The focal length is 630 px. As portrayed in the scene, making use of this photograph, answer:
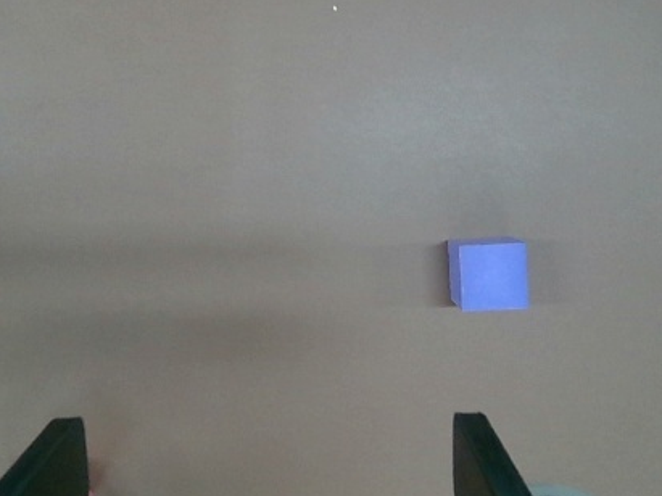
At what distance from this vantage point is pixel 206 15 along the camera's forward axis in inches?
23.34

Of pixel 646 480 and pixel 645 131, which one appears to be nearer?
pixel 645 131

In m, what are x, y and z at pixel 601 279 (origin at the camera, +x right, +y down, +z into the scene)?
(0.265, 0.030, 0.621)

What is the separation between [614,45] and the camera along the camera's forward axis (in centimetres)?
59.2

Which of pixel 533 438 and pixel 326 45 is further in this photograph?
pixel 533 438

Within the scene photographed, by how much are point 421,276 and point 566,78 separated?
23.8cm

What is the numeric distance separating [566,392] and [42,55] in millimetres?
620

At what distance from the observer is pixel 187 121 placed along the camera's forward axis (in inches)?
23.87

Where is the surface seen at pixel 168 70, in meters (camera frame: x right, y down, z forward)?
(-0.161, -0.176, 0.600)

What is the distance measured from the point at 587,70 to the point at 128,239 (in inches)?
18.93

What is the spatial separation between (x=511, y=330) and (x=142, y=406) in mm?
380

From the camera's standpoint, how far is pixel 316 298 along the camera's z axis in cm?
62.7

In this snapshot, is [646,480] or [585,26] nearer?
[585,26]

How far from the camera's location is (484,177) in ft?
2.003

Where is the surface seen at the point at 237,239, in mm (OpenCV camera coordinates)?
(-93, -10, 621)

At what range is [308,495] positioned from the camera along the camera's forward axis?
2.140 ft

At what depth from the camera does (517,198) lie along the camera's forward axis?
2.009ft

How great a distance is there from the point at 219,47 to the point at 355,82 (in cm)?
13.8

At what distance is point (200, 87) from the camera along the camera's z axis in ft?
1.975

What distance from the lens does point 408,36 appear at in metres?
0.594

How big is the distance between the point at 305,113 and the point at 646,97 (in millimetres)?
330
